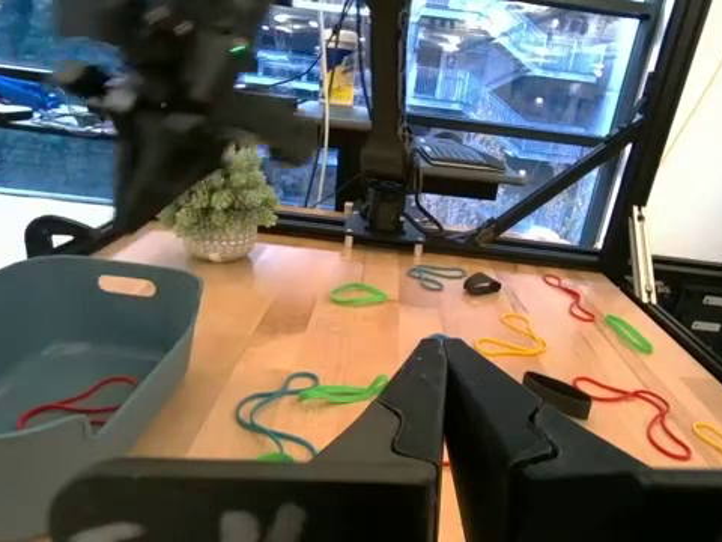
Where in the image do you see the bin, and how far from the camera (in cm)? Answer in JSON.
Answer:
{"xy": [32, 354], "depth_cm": 38.7}

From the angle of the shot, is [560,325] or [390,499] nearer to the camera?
[390,499]

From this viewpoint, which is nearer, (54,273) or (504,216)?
(54,273)

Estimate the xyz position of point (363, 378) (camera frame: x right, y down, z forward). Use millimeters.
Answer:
(2, 95, 428)

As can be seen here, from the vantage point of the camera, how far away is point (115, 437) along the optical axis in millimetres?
281

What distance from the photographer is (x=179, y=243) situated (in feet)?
2.25

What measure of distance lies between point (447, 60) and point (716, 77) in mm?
1202

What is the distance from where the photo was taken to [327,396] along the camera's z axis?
0.40 m

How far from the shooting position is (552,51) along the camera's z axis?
8.010ft

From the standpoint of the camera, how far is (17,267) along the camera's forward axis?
0.37m

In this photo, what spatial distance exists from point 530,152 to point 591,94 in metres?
0.44

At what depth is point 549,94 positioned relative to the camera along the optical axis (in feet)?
8.26

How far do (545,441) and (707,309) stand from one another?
2.507 feet

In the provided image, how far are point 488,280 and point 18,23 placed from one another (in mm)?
2869

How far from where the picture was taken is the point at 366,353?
47.2 cm

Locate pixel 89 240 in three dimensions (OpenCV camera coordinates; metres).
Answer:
(-0.338, -0.038, 0.618)

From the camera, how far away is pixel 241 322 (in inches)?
19.75

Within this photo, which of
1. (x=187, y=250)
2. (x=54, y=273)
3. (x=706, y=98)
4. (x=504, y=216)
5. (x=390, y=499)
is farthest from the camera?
(x=706, y=98)
